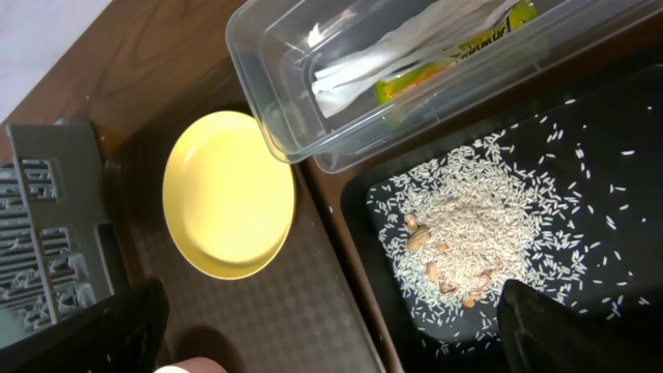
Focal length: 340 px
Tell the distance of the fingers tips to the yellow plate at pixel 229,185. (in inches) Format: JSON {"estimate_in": 12.3}
